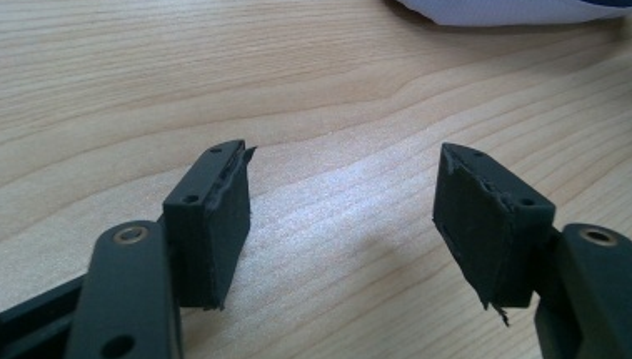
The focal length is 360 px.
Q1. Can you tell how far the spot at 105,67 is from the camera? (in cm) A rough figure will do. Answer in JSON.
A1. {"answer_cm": 12}

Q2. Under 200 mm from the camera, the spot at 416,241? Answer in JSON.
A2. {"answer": true}

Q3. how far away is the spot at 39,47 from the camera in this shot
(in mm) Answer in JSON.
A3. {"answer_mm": 116}

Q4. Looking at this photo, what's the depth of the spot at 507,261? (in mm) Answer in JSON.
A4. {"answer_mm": 70}

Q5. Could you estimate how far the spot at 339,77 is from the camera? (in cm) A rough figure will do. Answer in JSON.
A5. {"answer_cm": 15}

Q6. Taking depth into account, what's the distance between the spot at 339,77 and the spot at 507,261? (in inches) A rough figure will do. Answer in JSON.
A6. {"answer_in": 4}

